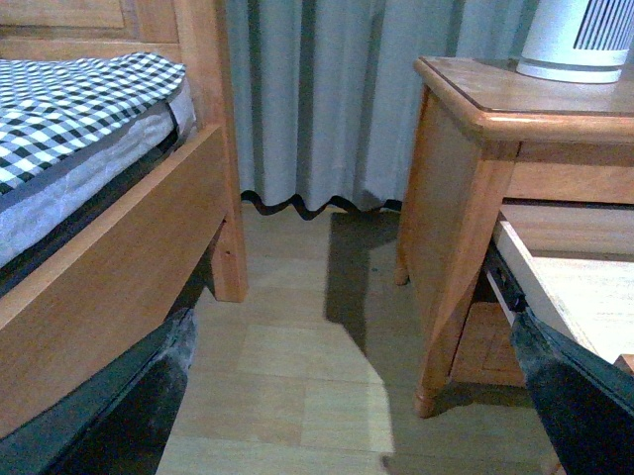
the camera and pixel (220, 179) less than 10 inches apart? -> no
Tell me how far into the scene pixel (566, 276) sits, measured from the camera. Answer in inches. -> 17.0
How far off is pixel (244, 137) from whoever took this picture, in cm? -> 103.9
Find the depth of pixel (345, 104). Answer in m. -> 1.000
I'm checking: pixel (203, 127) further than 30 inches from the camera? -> no
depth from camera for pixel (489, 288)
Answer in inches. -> 18.9
